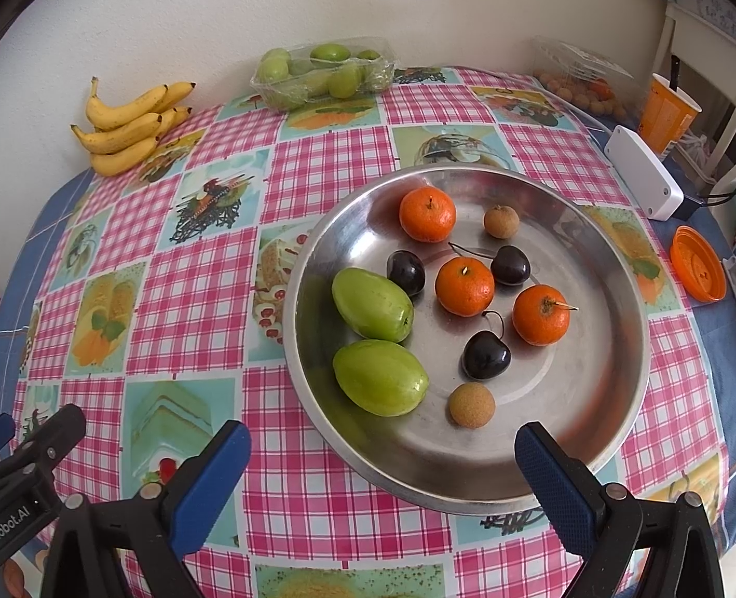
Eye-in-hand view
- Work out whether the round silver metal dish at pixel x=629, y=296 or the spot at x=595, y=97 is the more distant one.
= spot at x=595, y=97
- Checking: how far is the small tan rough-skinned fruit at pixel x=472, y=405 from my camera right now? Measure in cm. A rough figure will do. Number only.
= 16
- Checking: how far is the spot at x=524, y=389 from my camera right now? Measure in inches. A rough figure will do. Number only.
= 7
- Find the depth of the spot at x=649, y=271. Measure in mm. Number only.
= 201
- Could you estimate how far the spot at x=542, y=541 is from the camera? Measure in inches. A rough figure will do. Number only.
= 5
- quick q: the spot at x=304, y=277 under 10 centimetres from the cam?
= no
